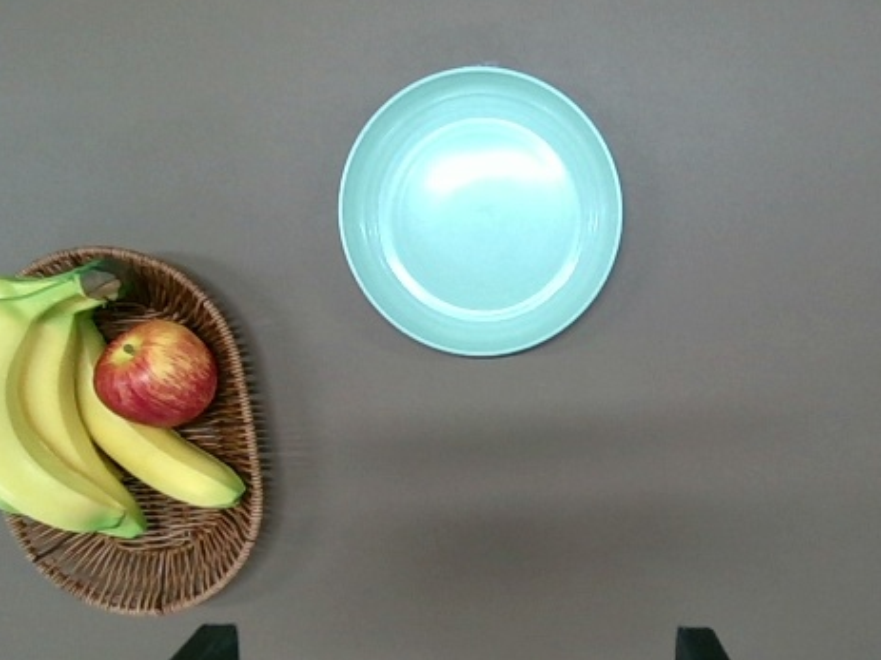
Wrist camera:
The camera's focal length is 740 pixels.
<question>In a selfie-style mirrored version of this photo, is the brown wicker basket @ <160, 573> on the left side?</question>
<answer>no</answer>
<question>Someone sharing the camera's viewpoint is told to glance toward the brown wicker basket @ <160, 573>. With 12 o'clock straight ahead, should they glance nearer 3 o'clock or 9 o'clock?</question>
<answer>9 o'clock</answer>
